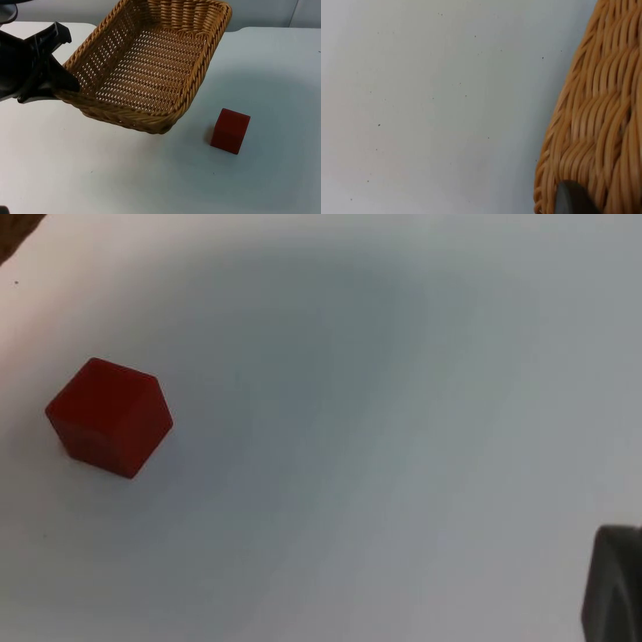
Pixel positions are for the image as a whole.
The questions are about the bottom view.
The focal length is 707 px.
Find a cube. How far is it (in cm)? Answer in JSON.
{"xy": [111, 415], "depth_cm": 43.0}
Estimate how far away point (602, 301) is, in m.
0.560
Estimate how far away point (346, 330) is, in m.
0.547
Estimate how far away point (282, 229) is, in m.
0.637
